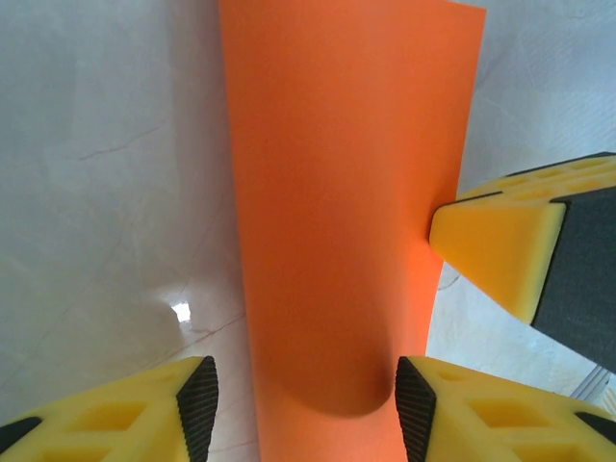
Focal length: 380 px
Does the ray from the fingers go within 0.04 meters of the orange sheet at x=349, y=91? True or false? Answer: False.
